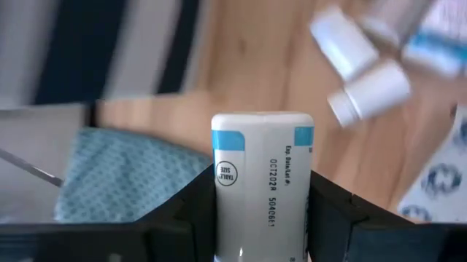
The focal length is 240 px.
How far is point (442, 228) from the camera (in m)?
0.04
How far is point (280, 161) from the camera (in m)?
0.08
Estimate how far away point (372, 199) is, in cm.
27.7
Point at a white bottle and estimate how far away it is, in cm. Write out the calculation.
Position in the image: (262, 185)
Edge pixels: (216, 187), (309, 187)
Span in pixels = 309 − 216 = 93 px
Real span ≈ 3.2 cm
Depth = focal length × real span / span in pixels = 240 × 3.2 / 93 = 8.3 cm
